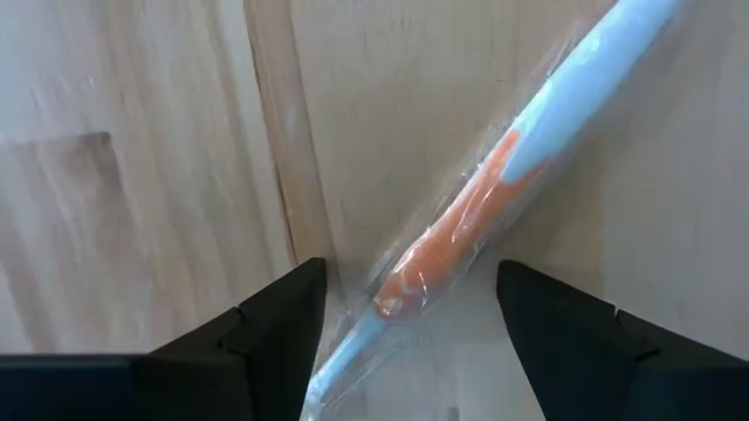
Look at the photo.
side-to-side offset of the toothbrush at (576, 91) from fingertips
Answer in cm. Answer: 4.0 cm right
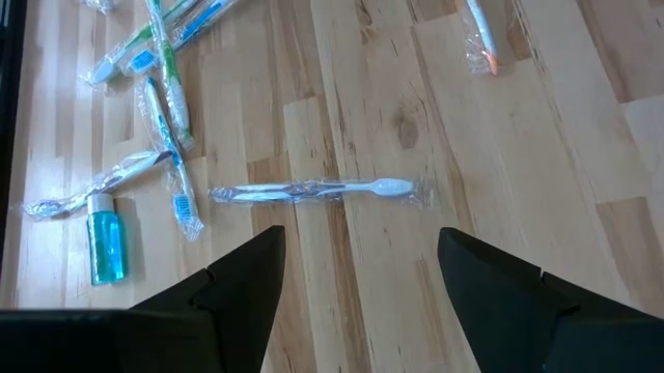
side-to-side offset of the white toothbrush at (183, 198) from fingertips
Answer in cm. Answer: 15.5 cm left
